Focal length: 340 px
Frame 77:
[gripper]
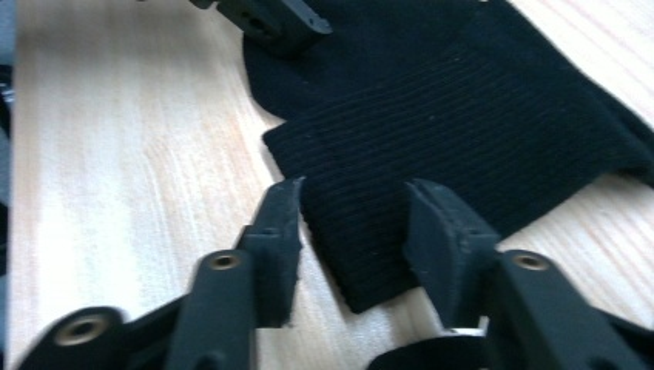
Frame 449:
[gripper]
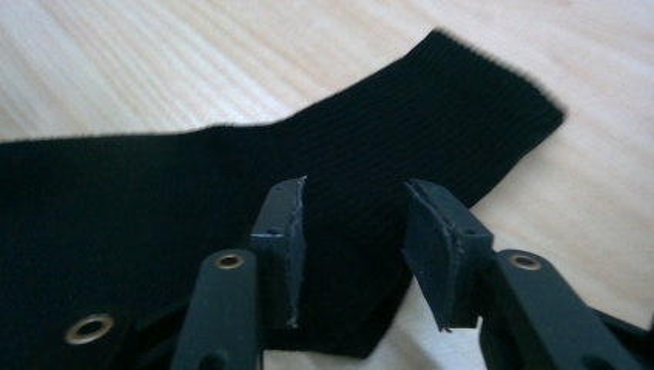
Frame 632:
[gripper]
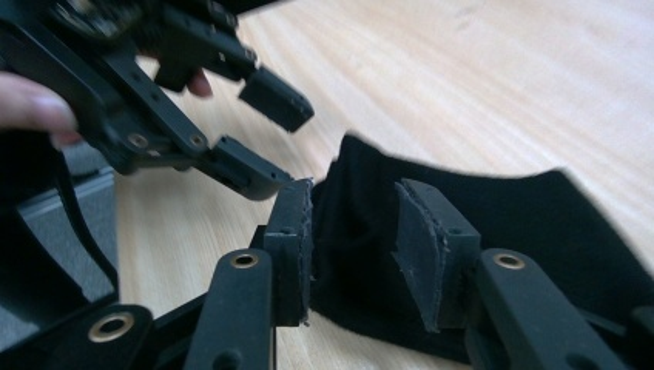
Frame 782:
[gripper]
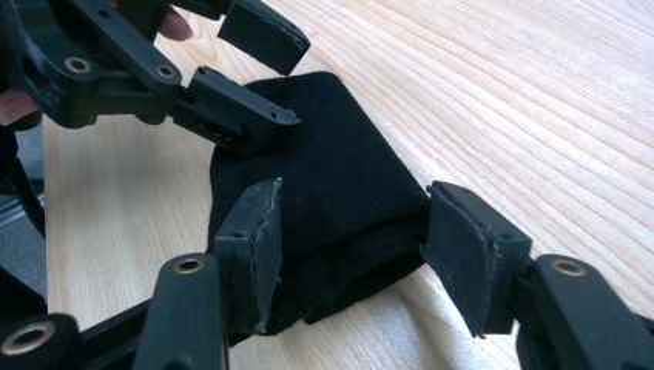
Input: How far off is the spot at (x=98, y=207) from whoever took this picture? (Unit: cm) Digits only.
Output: 17.8
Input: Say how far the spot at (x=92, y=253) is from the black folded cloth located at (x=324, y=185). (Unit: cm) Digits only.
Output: 13.2
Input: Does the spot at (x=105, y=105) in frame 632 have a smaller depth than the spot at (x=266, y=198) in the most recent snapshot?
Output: No.
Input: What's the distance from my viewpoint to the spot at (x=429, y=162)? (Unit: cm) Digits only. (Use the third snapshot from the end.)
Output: 12.3
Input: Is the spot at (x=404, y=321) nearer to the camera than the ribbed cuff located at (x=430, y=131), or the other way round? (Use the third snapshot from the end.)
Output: spot at (x=404, y=321)
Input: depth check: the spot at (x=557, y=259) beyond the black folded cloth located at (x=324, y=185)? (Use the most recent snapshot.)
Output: No.
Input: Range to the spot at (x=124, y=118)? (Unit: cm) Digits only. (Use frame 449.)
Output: 15.9
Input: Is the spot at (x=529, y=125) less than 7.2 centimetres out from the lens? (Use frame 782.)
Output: No.
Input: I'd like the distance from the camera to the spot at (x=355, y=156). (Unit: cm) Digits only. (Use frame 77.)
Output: 10.3
